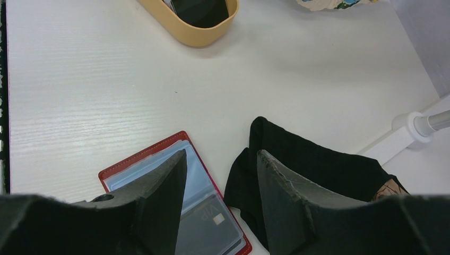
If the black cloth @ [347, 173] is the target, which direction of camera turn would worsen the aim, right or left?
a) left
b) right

a) left

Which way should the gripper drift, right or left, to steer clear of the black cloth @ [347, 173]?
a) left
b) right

a) left

